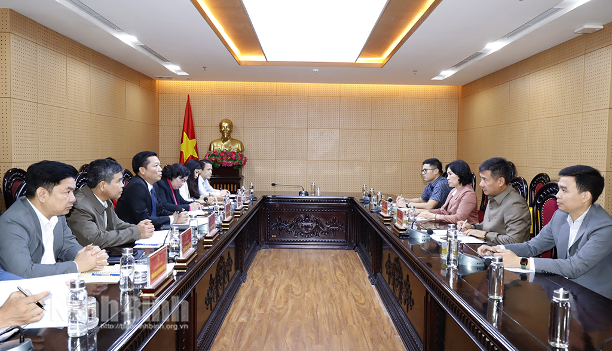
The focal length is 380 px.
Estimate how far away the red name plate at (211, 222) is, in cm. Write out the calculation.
Endpoints: (211, 213), (211, 230)
Actual span ≈ 11.8 cm
Span in pixels = 230 - 213 = 17 px
Distance = focal length × actual span / span in pixels = 380 × 11.8 / 17 = 263.8 cm
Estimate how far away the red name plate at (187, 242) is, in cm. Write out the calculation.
Endpoints: (187, 229), (186, 256)
Actual span ≈ 14.5 cm
Span in pixels = √((187 - 186)² + (256 - 229)²) = 27 px
Distance = focal length × actual span / span in pixels = 380 × 14.5 / 27 = 204.1 cm
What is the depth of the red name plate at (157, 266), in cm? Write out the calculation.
Endpoints: (166, 245), (151, 287)
Actual span ≈ 18.5 cm
Span in pixels = √((166 - 151)² + (287 - 245)²) = 45 px
Distance = focal length × actual span / span in pixels = 380 × 18.5 / 45 = 156.2 cm
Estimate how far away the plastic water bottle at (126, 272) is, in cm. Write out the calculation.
Endpoints: (127, 247), (126, 292)
Actual span ≈ 17.7 cm
Span in pixels = √((127 - 126)² + (292 - 247)²) = 45 px
Distance = focal length × actual span / span in pixels = 380 × 17.7 / 45 = 149.5 cm
